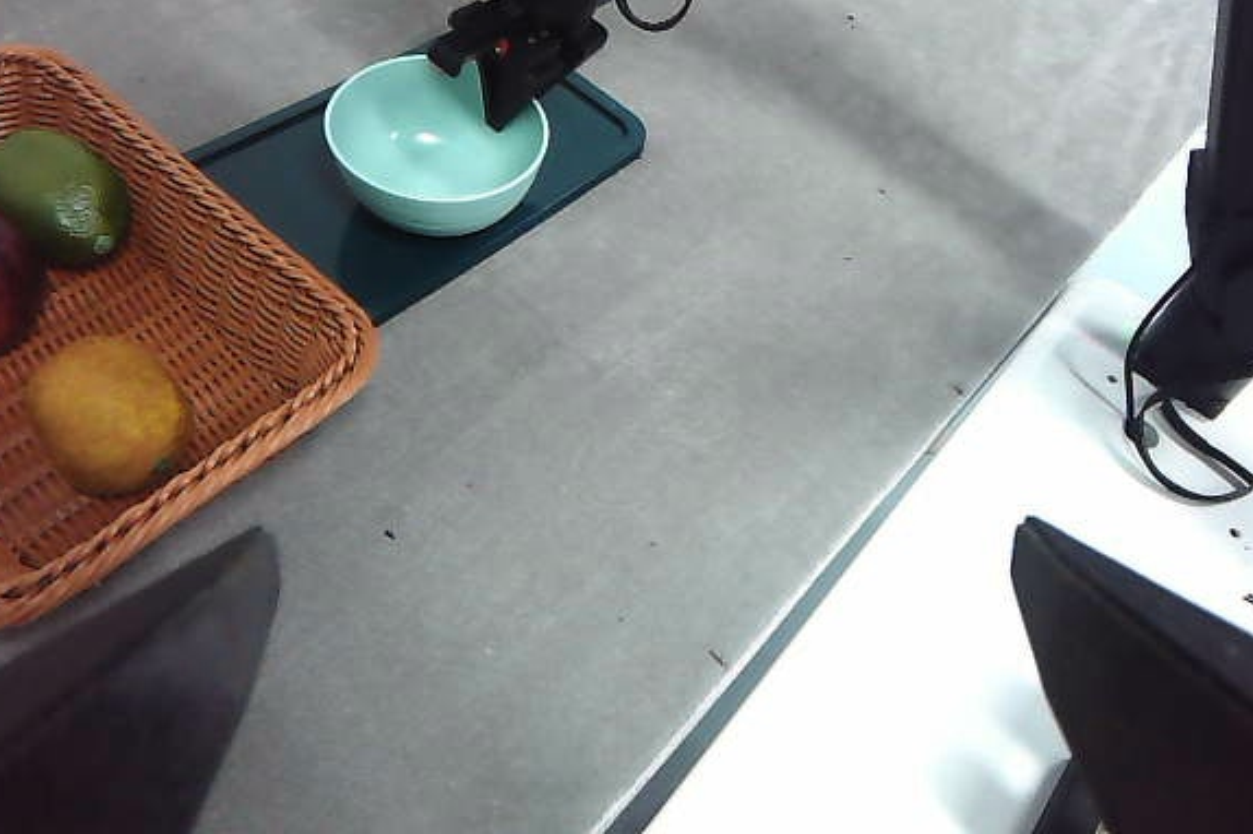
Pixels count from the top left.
Query: how far away is the counter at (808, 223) from the camera in this shot
(A) 10.4 cm
(B) 19.0 cm
(C) 34.6 cm
(D) 63.1 cm
Result: D
Query: Can you estimate how wide the bowl actually is?
(A) 11.9 cm
(B) 5.4 cm
(C) 2.5 cm
Result: A
Query: What's the length of the vector from the counter to the bowl at (433, 147)?
(A) 23.8 cm
(B) 37.2 cm
Result: A
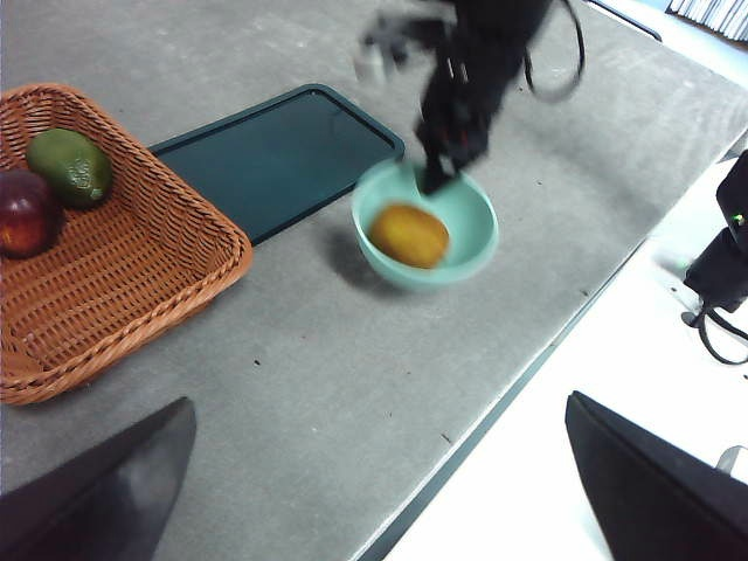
Query: how far away is the orange-brown fruit from the camera in this shot
(A) 215.6 cm
(B) 99.3 cm
(C) 45.8 cm
Result: C
Query: Can you estimate how wide the orange-brown fruit actually is?
(A) 7.0 cm
(B) 12.4 cm
Result: A
Query: What's the length of the vector from the plate at (282, 153) to the bowl at (479, 223)?
(A) 9.0 cm
(B) 14.5 cm
(C) 5.5 cm
(D) 23.4 cm
Result: D
